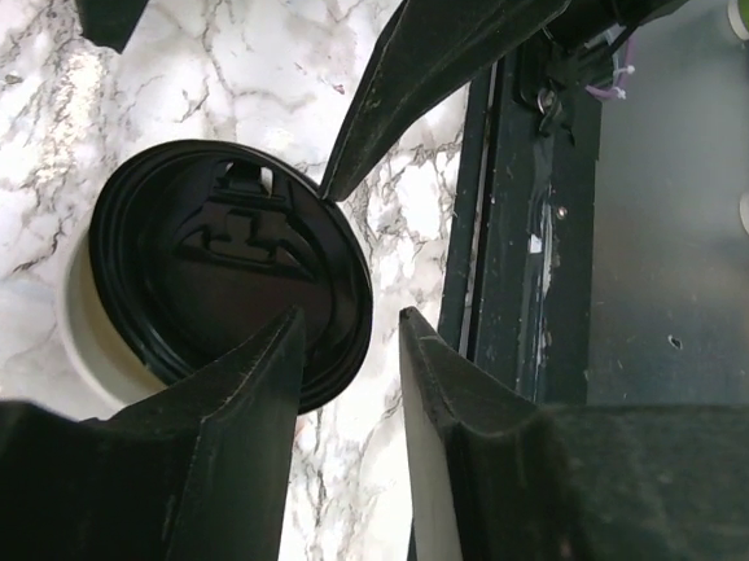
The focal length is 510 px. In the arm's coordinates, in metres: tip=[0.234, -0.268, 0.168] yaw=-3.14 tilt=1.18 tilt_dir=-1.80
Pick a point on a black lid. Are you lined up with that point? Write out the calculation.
Black lid: at (215, 237)
Spot straight below the gripper: (341, 322)
Error right in the picture ≈ -0.036 m
Error up in the picture ≈ 0.026 m
Picture right, in the arm's axes = (cos(yaw), sin(yaw)) = (cos(-3.14), sin(-3.14)) = (-1.000, -0.002)
Picture up, in the arm's axes = (-sin(yaw), cos(yaw)) = (0.002, -1.000)
Move = error right × picture right + error up × picture up = -0.036 × (-1.000, -0.002) + 0.026 × (0.002, -1.000) = (0.036, -0.026) m
Target = tip + move = (0.234, -0.268) + (0.036, -0.026) = (0.270, -0.294) m
Distance to move = √(0.036² + (-0.026)²) = 0.044 m
Lined up (within 0.02 m)? 0.044 ≥ 0.02, so no
